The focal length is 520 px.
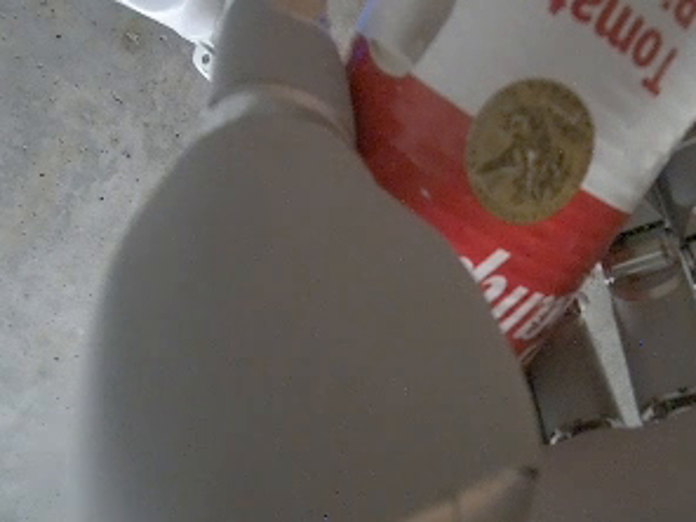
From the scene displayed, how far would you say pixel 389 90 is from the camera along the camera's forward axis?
0.086 meters

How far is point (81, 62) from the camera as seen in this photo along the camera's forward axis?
0.911 m

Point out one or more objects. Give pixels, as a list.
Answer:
- can (596, 74)

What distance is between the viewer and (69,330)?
3.371 feet

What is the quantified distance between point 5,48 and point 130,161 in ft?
0.677

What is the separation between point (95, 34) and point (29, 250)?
344 millimetres

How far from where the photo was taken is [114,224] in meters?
0.979

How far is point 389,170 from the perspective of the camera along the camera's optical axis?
87 millimetres

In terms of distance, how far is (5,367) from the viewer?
3.422ft

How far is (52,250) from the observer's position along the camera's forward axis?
0.987 meters

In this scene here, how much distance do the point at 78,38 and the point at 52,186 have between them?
0.716 ft

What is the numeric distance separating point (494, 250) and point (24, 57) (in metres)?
0.994

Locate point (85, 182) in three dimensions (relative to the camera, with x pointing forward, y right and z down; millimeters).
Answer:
(959, -413, -113)

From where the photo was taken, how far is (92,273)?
1.001 meters

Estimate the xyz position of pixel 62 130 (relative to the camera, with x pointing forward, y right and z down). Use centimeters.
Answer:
(93.6, -43.4, -18.4)
